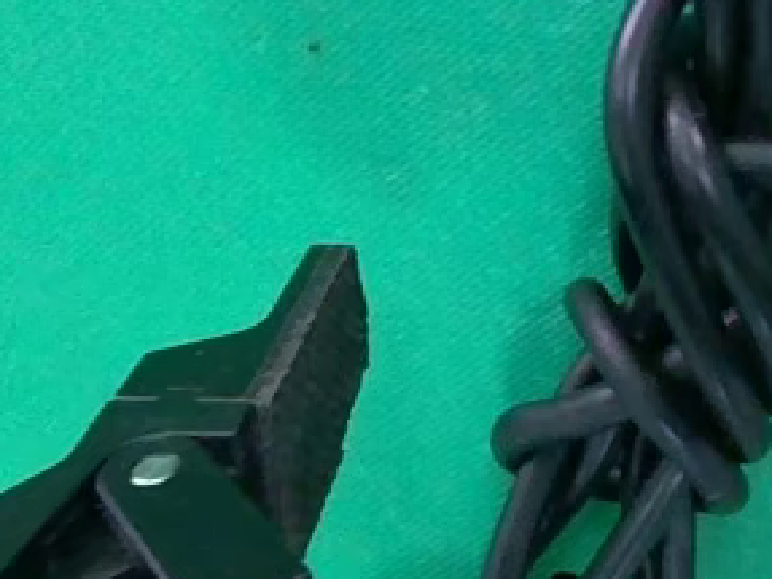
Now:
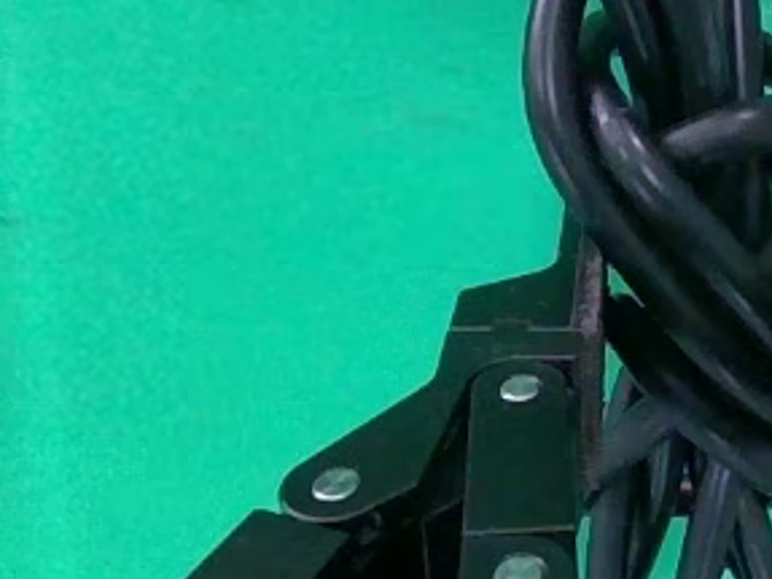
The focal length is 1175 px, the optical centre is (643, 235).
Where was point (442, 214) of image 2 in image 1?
[316, 159]
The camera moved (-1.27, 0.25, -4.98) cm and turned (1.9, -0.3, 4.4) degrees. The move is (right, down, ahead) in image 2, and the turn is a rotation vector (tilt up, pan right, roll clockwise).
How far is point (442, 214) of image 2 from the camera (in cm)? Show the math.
Match in image 1: (316, 159)
Lens distortion: small
Without the rotation = (316, 159) rotated by (-1.9, 0.3, -4.4) degrees = (320, 223)
Shift in x = 320 - 442 = -122 px
Pixels from centre = 320 - 643 = -323 px
Depth = (focal length × move right - pixels from centre × move ahead) / shift = (1175 × (-1.27) - (-323) × (-4.98)) / (-122) = (-1492.25 - 1608.54) / (-122) = -3100.79 / (-122) = 25.4 cm
